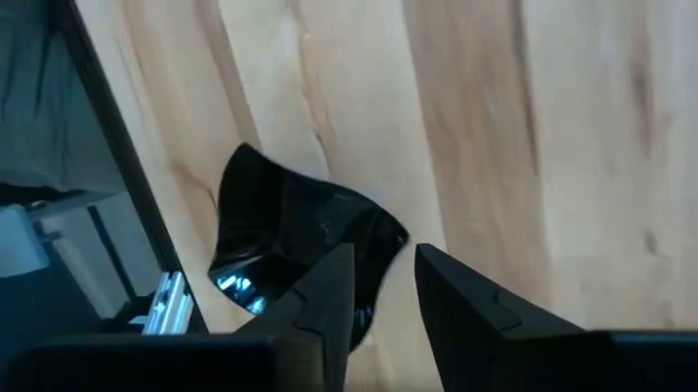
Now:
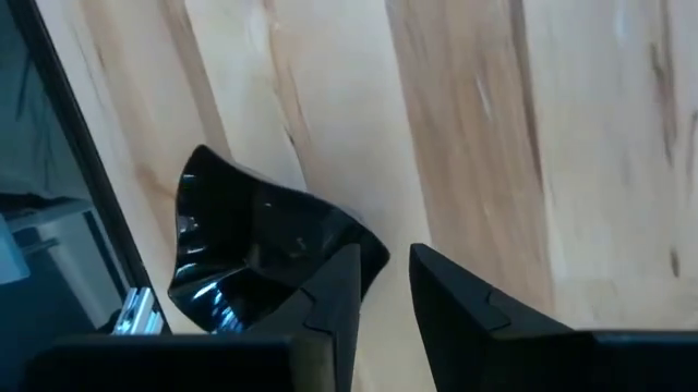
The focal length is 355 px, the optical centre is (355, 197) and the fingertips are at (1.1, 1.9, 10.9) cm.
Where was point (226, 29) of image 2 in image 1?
[259, 39]
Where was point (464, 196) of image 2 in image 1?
[471, 185]
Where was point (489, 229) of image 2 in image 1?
[493, 213]
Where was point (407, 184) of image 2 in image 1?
[421, 174]
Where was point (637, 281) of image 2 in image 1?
[619, 259]
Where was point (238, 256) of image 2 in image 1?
[267, 241]
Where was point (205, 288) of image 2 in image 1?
[238, 270]
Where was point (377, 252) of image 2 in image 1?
[397, 233]
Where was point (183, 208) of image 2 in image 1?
[223, 198]
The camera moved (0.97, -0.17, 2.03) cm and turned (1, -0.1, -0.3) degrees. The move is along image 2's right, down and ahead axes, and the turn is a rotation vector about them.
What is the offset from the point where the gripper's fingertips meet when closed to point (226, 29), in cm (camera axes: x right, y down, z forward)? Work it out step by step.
In image 1: (259, 39)
Lens distortion: small
Corrected for the turn = (259, 39) rotated by (-1, 0.1, 0.3) degrees = (261, 46)
Disparity in x = 261 − 226 = 35 px
Pixels from centre = 261 − 355 = -94 px
Depth = (focal length × move right − pixels from centre × move ahead) ÷ disparity = (355 × 0.97 − (-94) × 2.03) ÷ 35 = (344.35 − (-190.82)) ÷ 35 = 535.17 ÷ 35 = 15.3 cm
Right of the camera = (x − centre x) × depth ÷ focal length = (226 − 355) × 15.3 ÷ 355 = -5.6 cm
Down from the camera = (y − centre y) × depth ÷ focal length = (29 − 197) × 15.3 ÷ 355 = -7.2 cm
From the fingertips = (right, down, depth) − fingertips = (-5.6, -7.2, 15.3) − (1.1, 1.9, 10.9) = (-6.7, -9.1, 4.4) cm
Between the fingers? no
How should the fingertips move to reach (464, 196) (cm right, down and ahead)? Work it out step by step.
In image 1: (471, 185)
Lens distortion: small
Corrected for the turn = (471, 185) rotated by (-1, 0.1, 0.3) degrees = (472, 192)
Disparity in x = 472 − 464 = 8 px, too small to triangulate
Depth by eye ≈ 13.6 cm
Right of the camera = (x − centre x) × depth ÷ focal length = (464 − 355) × 13.6 ÷ 355 = 4.2 cm
Down from the camera = (y − centre y) × depth ÷ focal length = (196 − 197) × 13.6 ÷ 355 = 0.0 cm
From the fingertips = (right, down, depth) − fingertips = (4.2, 0.0, 13.6) − (1.1, 1.9, 10.9) = (3.1, -1.9, 2.7) cm
Between the fingers? no
